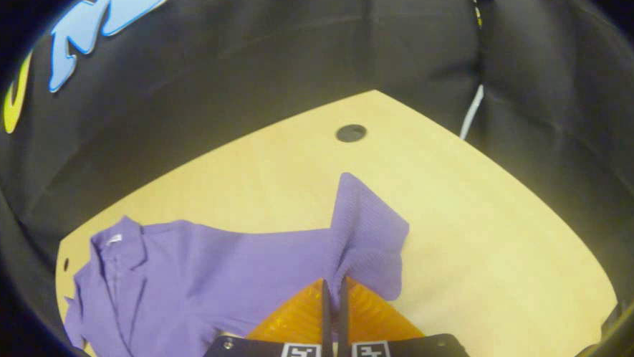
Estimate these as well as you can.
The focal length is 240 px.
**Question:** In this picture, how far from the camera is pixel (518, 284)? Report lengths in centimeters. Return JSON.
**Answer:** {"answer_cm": 12.7}

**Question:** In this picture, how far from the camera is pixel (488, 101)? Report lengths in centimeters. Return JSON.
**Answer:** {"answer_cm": 44.7}

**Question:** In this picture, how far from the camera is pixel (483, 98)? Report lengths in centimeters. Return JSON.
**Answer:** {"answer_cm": 46.3}

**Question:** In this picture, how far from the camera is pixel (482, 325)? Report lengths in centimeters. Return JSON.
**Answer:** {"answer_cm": 11.5}

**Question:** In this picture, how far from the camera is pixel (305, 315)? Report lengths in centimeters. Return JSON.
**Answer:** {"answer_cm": 9.3}

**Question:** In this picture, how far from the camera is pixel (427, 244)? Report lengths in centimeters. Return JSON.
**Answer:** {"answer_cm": 18.7}

